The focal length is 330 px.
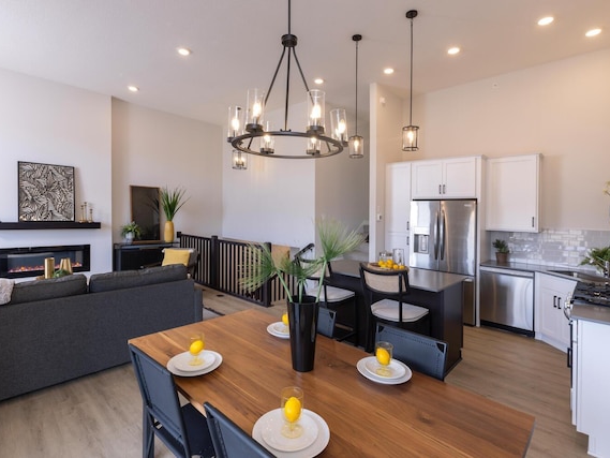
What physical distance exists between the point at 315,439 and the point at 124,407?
6.80ft

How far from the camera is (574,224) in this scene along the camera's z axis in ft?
13.7

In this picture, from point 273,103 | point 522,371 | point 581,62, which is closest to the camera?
point 522,371

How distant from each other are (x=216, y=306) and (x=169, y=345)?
11.0ft

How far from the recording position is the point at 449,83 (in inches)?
194

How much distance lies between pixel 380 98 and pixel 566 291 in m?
3.40

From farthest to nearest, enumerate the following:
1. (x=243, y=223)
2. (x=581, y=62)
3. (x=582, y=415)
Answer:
1. (x=243, y=223)
2. (x=581, y=62)
3. (x=582, y=415)

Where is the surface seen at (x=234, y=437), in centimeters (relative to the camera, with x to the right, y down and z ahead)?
(-20, 60, 93)

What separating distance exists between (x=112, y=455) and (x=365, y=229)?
18.3 ft

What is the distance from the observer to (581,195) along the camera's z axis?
13.5 feet

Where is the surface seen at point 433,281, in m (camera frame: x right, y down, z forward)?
(1.21, 0.50, 3.14)

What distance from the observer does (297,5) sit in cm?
311

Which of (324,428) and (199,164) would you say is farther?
(199,164)

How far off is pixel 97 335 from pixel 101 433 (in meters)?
0.89

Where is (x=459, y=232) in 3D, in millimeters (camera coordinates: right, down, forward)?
(2061, 43, 4449)

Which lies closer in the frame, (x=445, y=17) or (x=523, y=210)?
(x=445, y=17)

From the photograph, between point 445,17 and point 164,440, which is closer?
point 164,440

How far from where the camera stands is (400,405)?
1.30 metres

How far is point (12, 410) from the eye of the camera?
235cm

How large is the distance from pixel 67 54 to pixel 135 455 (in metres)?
4.80

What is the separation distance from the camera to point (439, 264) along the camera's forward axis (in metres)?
4.59

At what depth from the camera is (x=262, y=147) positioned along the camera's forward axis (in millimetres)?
2579

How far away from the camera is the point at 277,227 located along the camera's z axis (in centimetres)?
664
